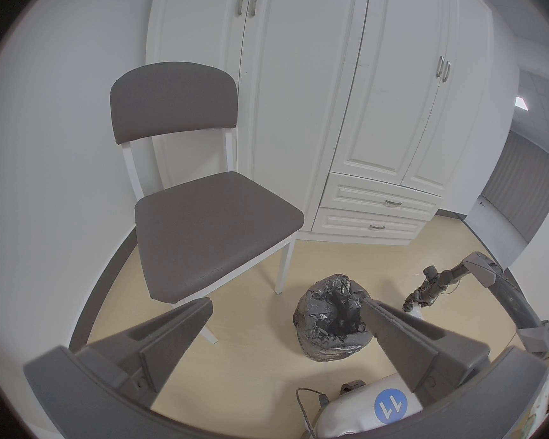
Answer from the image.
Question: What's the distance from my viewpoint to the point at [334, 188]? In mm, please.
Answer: 720 mm.

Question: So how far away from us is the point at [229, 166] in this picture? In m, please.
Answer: 0.605 m.

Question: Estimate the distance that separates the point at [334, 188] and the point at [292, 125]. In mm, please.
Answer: 337 mm.

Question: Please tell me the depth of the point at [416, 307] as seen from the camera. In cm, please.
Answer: 55.4 cm.

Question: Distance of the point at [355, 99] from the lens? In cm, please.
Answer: 48.0 cm.

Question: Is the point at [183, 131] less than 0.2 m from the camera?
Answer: No.

